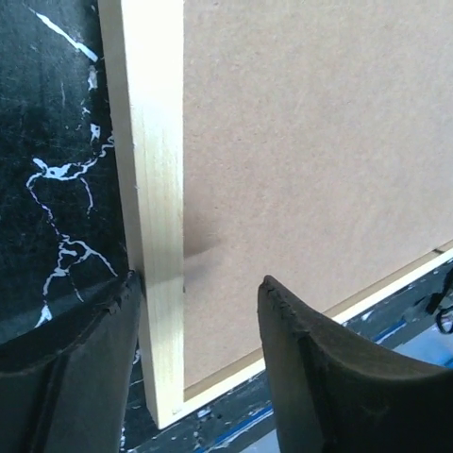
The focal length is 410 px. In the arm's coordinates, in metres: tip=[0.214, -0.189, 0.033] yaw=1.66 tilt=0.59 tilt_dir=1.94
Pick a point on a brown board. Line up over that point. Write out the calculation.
Brown board: at (371, 108)
Where the gripper would land: (189, 269)
Gap right in the image ≈ 0.091 m
Gap up in the image ≈ 0.040 m
Image right, in the arm's axes = (cos(yaw), sin(yaw)) = (cos(1.66), sin(1.66)) = (-0.089, 0.996)
Image up, in the arm's axes = (-sin(yaw), cos(yaw)) = (-0.996, -0.089)
Move = gap right * image right + gap up * image up = 0.091 * (-0.089, 0.996) + 0.040 * (-0.996, -0.089) = (-0.048, 0.087) m
Goal = tip + move = (0.214, -0.189) + (-0.048, 0.087) = (0.166, -0.102) m
Distance to move = sqrt((-0.048)^2 + 0.087^2) = 0.099 m
Lined up to begin with (within 0.02 m)? 0.099 >= 0.02, so no
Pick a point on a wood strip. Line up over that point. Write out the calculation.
Wood strip: at (140, 24)
Where the gripper would land: (189, 269)
Gap right in the image ≈ -0.010 m
Gap up in the image ≈ 0.086 m
Image right, in the arm's axes = (cos(yaw), sin(yaw)) = (cos(1.66), sin(1.66)) = (-0.089, 0.996)
Image up, in the arm's axes = (-sin(yaw), cos(yaw)) = (-0.996, -0.089)
Move = gap right * image right + gap up * image up = -0.010 * (-0.089, 0.996) + 0.086 * (-0.996, -0.089) = (-0.085, -0.018) m
Goal = tip + move = (0.214, -0.189) + (-0.085, -0.018) = (0.129, -0.207) m
Distance to move = sqrt((-0.085)^2 + (-0.018)^2) = 0.087 m
Lined up to begin with (within 0.02 m)? 0.087 >= 0.02, so no
